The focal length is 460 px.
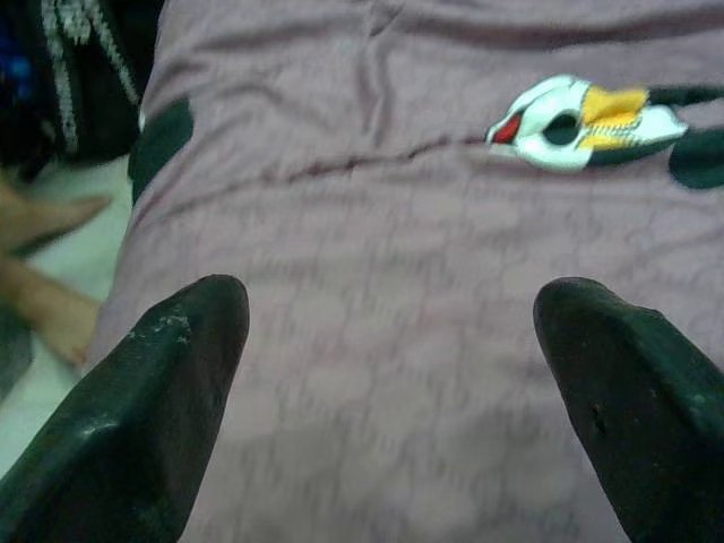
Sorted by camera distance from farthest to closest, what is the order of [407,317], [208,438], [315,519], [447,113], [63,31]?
[63,31] > [447,113] > [407,317] > [315,519] > [208,438]

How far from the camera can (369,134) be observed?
0.256m

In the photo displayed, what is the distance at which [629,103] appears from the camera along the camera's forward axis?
242mm

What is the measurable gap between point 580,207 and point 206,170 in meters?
0.193

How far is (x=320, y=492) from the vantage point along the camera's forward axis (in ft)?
0.449

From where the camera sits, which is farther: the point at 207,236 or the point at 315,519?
the point at 207,236

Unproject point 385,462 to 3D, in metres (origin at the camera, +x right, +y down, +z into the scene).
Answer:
(0.007, 0.058, 0.137)

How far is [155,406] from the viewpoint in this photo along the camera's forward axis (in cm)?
6.1

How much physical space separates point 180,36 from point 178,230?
0.823ft

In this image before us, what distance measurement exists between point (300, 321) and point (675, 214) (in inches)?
6.23

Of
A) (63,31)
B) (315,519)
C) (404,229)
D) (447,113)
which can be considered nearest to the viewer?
(315,519)

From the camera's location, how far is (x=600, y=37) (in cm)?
31.5

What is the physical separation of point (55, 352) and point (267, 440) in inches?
28.34

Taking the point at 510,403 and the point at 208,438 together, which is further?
the point at 510,403

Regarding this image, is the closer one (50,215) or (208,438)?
(208,438)

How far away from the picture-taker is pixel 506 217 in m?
0.197

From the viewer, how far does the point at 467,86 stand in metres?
0.280

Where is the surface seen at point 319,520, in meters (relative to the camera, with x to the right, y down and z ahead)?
(-0.013, 0.073, 0.133)

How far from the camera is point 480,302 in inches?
6.66

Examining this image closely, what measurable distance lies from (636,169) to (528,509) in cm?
15.6

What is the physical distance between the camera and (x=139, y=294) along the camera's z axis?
212 millimetres

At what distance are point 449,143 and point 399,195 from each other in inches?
1.94

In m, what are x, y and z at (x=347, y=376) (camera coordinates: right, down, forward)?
(-0.005, 0.037, 0.159)
